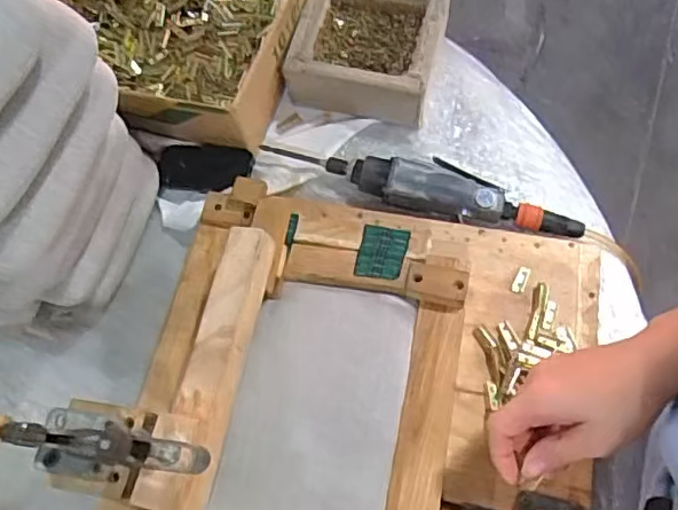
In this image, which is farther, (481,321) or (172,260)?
(172,260)

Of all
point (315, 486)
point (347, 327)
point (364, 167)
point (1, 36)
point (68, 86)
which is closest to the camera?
point (1, 36)

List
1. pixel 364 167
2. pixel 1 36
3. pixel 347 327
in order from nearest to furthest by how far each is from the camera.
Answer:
pixel 1 36 < pixel 347 327 < pixel 364 167

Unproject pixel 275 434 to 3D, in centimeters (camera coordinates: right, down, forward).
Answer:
(-5.5, 15.8, 59.6)

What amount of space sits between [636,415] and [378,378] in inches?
9.25

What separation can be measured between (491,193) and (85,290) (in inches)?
16.72

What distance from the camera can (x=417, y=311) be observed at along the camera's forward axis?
637 millimetres

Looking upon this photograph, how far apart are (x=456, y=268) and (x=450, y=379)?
0.107 meters

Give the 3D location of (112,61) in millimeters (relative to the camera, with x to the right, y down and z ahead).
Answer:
(-291, -253, 841)

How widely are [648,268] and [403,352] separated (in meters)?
1.058

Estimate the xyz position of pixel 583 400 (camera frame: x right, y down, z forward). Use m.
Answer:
(0.177, 0.104, 0.466)

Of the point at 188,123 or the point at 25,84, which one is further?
the point at 188,123

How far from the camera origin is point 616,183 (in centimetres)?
153.3

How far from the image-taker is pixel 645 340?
1.547ft

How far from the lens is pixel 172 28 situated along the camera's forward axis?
85.6 centimetres

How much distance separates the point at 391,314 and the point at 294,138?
0.265 m

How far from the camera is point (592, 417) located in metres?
0.466

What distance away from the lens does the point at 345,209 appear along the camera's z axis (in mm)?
730

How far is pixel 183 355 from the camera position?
0.642 meters

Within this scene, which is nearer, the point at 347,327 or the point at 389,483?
the point at 389,483

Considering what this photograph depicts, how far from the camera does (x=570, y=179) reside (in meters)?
0.733

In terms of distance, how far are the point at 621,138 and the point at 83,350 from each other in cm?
137.5

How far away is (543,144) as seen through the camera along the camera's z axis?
0.755m
